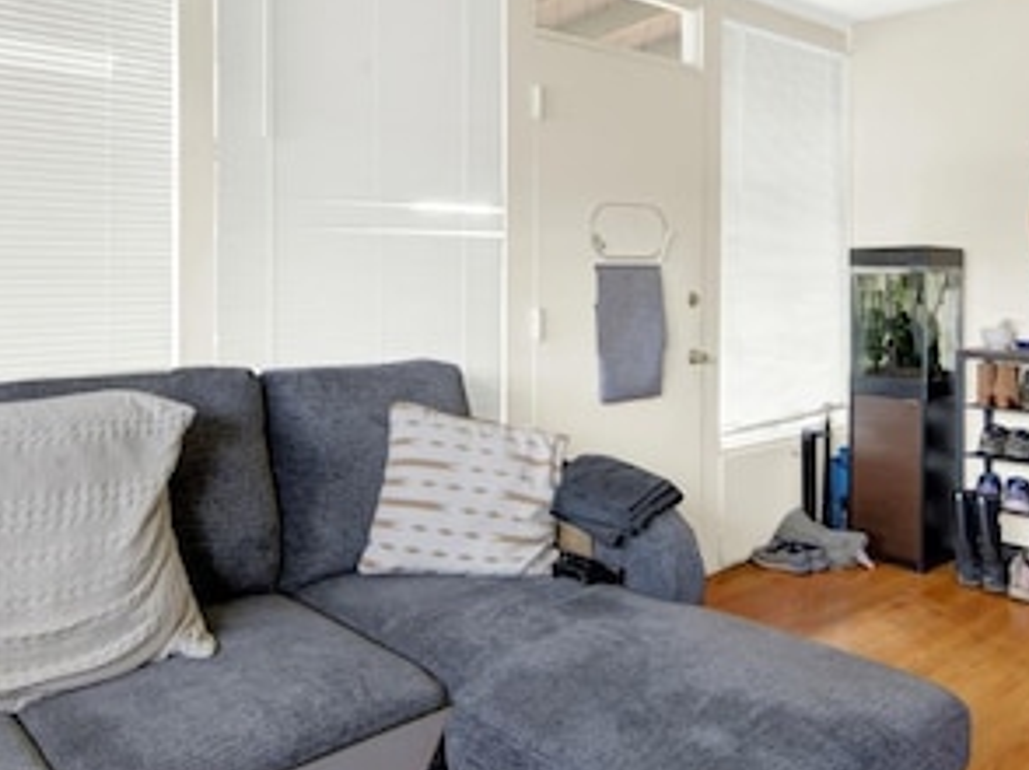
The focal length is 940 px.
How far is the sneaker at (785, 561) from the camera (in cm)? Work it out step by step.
Edges: (749, 559), (830, 561)
True size across the view ≈ 33.7 cm
Apparent size = √((830 − 749)² + (561 − 559)²) = 81 px
Distance from the camera = focal length × true size ÷ apparent size = 940 × 33.7 ÷ 81 = 391.1 cm
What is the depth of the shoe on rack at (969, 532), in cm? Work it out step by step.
Edges: (965, 490), (969, 587)
True size across the view ≈ 38.4 cm
Apparent size = √((969 − 965)² + (587 − 490)²) = 97 px
Distance from the camera = focal length × true size ÷ apparent size = 940 × 38.4 ÷ 97 = 372.1 cm
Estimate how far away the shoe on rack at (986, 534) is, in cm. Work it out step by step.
Edges: (978, 490), (993, 590)
True size across the view ≈ 39.7 cm
Apparent size = √((993 − 978)² + (590 − 490)²) = 101 px
Distance from the camera = focal length × true size ÷ apparent size = 940 × 39.7 ÷ 101 = 369.5 cm
